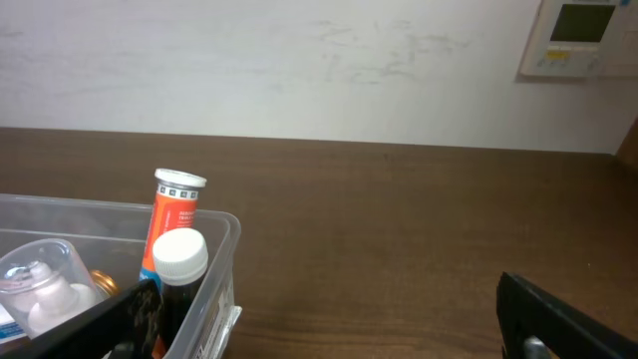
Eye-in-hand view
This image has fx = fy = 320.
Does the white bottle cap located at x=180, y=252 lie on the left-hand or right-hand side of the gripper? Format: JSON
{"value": "left"}
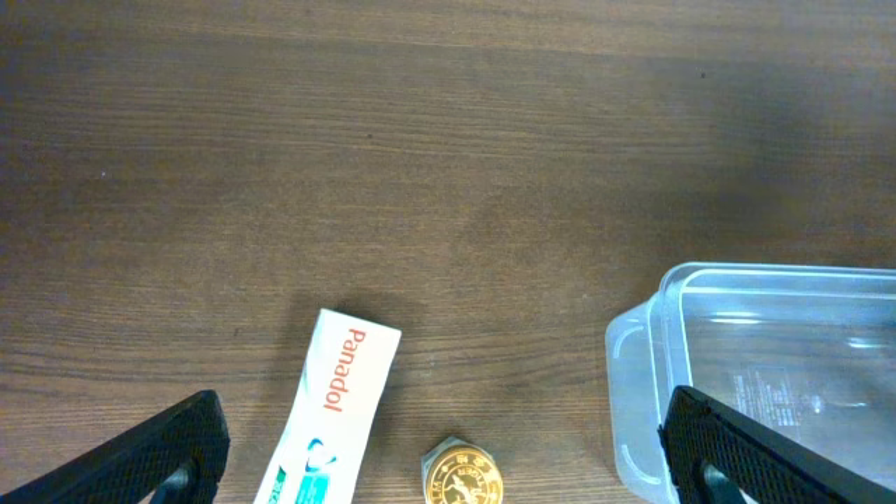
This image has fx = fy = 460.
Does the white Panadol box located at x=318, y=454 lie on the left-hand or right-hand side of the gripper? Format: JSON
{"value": "left"}
